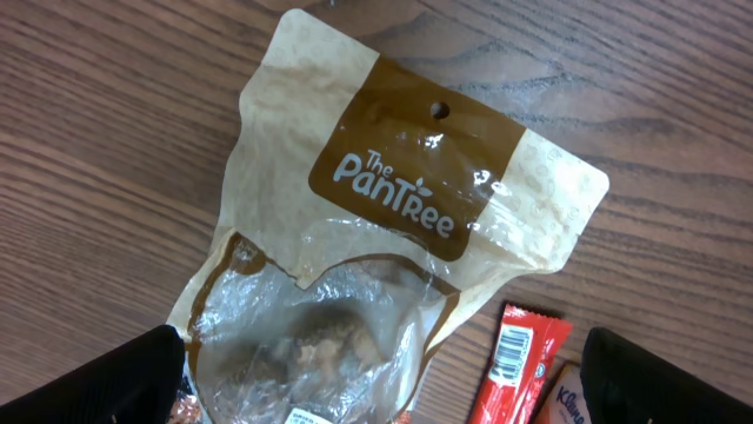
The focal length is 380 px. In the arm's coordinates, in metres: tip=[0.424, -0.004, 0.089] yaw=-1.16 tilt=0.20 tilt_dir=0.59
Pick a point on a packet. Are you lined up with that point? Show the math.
Packet: pixel (534, 333)
Going straight down, the gripper lands at: (381, 252)
Gap right in the image ≈ 0.076 m
Gap up in the image ≈ -0.049 m
Image right, in the arm's axes = (cos(yaw), sin(yaw)) = (cos(-1.16), sin(-1.16)) = (0.399, -0.917)
Image up, in the arm's axes = (-sin(yaw), cos(yaw)) = (0.917, 0.399)
Move = gap right · image right + gap up · image up = 0.076 · (0.399, -0.917) + (-0.049) · (0.917, 0.399) = (-0.015, -0.089) m
Goal = tip + move = (0.424, -0.004) + (-0.015, -0.089) = (0.409, -0.093) m
Distance to move = √((-0.015)² + (-0.089)²) = 0.090 m
Lined up (within 0.02 m)? 0.090 ≥ 0.02, so no
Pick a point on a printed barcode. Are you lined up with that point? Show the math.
Printed barcode: pixel (513, 346)
Going straight down, the gripper lands at: (381, 252)
Gap right in the image ≈ 0.066 m
Gap up in the image ≈ -0.056 m
Image right, in the arm's axes = (cos(yaw), sin(yaw)) = (cos(-1.16), sin(-1.16)) = (0.399, -0.917)
Image up, in the arm's axes = (-sin(yaw), cos(yaw)) = (0.917, 0.399)
Move = gap right · image right + gap up · image up = 0.066 · (0.399, -0.917) + (-0.056) · (0.917, 0.399) = (-0.025, -0.083) m
Goal = tip + move = (0.424, -0.004) + (-0.025, -0.083) = (0.399, -0.087) m
Distance to move = √((-0.025)² + (-0.083)²) = 0.087 m
Lined up (within 0.02 m)? 0.087 ≥ 0.02, so no
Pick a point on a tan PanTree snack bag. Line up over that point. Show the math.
Tan PanTree snack bag: pixel (404, 200)
Going straight down, the gripper lands at: (381, 252)
Gap right in the image ≈ 0.010 m
Gap up in the image ≈ 0.022 m
Image right, in the arm's axes = (cos(yaw), sin(yaw)) = (cos(-1.16), sin(-1.16)) = (0.399, -0.917)
Image up, in the arm's axes = (-sin(yaw), cos(yaw)) = (0.917, 0.399)
Move = gap right · image right + gap up · image up = 0.010 · (0.399, -0.917) + 0.022 · (0.917, 0.399) = (0.024, 0.000) m
Goal = tip + move = (0.424, -0.004) + (0.024, 0.000) = (0.448, -0.004) m
Distance to move = √(0.024² + 0.000²) = 0.024 m
Lined up to begin with (within 0.02 m)? 0.024 ≥ 0.02, so no
